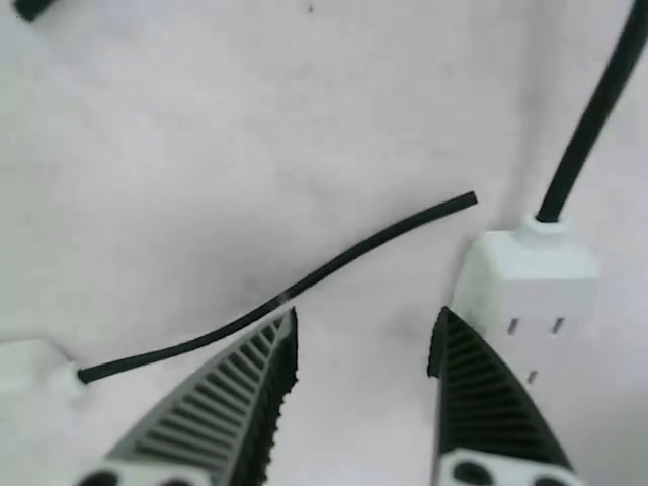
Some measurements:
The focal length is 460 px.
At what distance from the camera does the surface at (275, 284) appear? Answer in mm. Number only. 128
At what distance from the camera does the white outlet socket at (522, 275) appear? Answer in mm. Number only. 115
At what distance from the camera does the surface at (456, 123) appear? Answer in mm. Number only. 101
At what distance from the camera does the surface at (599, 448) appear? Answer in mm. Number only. 191
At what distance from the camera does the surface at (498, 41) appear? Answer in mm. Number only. 91
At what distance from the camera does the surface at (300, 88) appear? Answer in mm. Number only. 97
